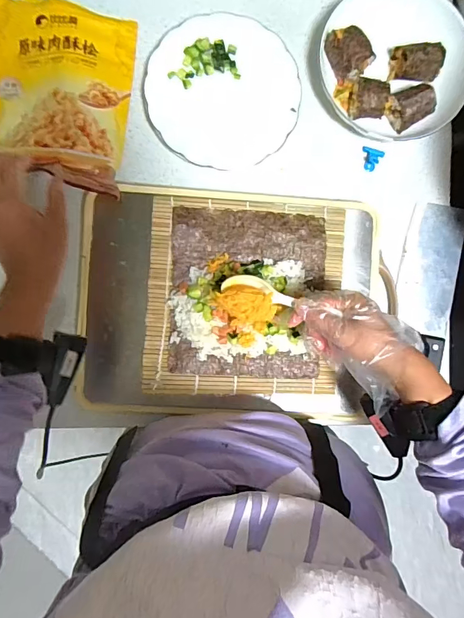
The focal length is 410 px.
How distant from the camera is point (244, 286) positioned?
0.456 metres

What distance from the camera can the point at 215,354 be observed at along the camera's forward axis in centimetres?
49.8

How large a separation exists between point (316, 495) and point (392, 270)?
30.9 centimetres

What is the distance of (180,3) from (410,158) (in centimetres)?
36.1

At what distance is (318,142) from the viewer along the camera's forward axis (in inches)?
21.36

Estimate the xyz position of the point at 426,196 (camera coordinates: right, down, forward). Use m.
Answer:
(0.260, -0.150, 0.547)

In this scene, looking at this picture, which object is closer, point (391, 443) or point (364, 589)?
point (364, 589)

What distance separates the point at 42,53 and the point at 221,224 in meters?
0.283

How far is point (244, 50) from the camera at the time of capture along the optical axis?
539 millimetres

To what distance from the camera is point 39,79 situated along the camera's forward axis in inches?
19.62

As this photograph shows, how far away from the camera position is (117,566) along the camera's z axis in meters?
0.245

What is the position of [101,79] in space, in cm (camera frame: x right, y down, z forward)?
(-15.3, -26.9, 49.9)

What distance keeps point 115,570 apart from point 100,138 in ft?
1.436

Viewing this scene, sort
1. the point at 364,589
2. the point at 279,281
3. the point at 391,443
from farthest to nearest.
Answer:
1. the point at 279,281
2. the point at 391,443
3. the point at 364,589

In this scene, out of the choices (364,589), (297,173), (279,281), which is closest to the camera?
(364,589)

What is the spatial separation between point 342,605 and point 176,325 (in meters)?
0.334

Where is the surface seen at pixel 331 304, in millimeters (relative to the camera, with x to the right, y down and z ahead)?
(103, -4, 424)

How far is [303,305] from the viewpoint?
1.403 ft

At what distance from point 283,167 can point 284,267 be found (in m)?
0.137

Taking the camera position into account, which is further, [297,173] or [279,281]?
[297,173]

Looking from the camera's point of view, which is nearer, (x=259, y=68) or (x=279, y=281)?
(x=279, y=281)

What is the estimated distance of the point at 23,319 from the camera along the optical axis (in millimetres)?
370

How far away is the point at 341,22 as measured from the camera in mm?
519
